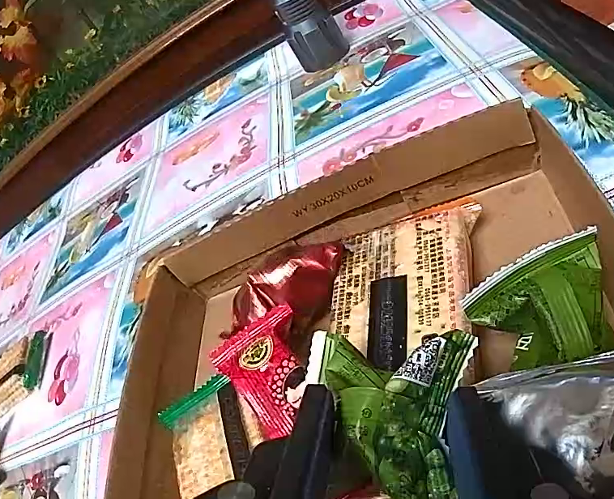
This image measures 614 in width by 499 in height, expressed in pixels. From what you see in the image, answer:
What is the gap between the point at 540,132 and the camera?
194mm

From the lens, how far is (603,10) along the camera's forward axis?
0.697 metres

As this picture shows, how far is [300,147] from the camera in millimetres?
343

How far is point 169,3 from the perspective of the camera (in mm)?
1142

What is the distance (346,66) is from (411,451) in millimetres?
363

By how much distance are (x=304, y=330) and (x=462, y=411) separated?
0.108 m

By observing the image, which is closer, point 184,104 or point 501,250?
point 501,250

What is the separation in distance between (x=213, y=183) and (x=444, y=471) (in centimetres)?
31.0

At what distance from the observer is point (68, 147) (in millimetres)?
1251

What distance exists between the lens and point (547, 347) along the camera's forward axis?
13.9cm

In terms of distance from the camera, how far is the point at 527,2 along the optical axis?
32.9 centimetres

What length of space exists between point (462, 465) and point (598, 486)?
38 mm

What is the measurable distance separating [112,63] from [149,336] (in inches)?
46.85

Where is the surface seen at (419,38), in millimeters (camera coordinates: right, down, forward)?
(88, -176, 379)

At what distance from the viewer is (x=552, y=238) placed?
0.617ft

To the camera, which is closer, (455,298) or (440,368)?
(440,368)

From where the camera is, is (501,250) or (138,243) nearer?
(501,250)

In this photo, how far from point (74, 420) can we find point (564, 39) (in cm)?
40.3

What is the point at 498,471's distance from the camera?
81 mm

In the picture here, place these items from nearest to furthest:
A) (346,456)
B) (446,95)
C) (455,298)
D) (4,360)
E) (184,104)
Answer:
(346,456) < (455,298) < (446,95) < (4,360) < (184,104)

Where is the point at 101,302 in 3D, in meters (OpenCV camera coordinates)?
(-0.158, 0.038, 0.357)

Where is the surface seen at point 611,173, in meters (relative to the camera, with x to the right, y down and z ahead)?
(0.137, -0.036, 0.195)

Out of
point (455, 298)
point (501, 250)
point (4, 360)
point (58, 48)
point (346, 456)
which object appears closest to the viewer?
point (346, 456)
